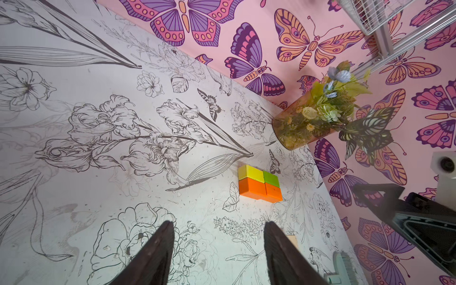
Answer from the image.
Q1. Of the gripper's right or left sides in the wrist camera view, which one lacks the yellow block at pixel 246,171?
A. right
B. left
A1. B

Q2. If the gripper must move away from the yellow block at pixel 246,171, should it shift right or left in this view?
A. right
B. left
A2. B

